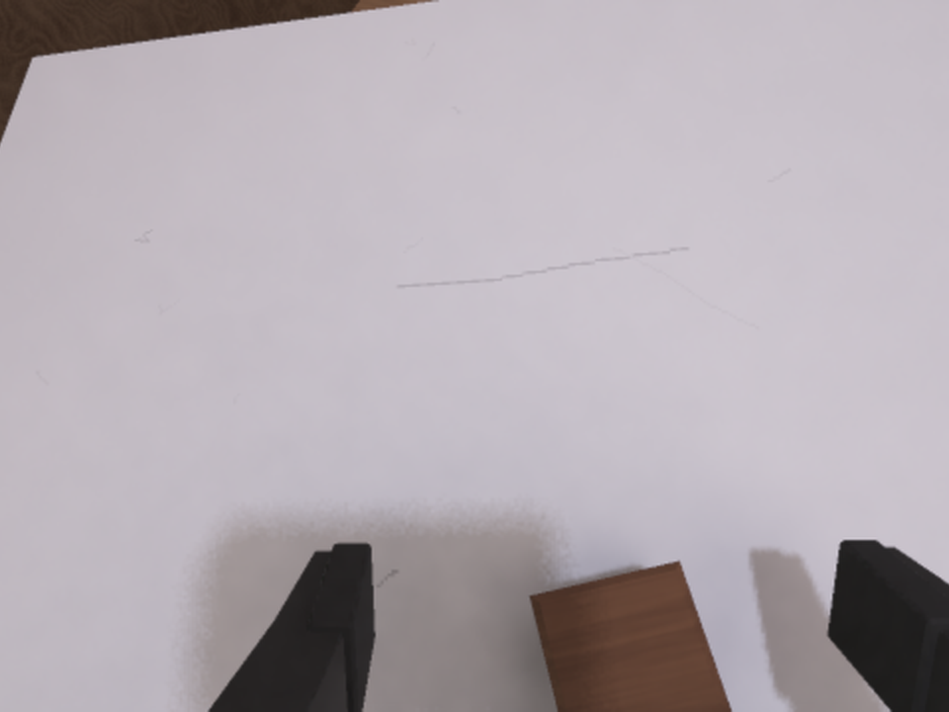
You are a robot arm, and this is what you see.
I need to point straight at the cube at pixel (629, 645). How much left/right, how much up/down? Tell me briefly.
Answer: 0.5 cm to the right and 1.1 cm down.
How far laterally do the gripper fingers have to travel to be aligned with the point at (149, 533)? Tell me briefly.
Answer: That's 9.5 cm to the left.
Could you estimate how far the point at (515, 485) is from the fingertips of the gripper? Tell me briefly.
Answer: Approximately 4.6 cm.
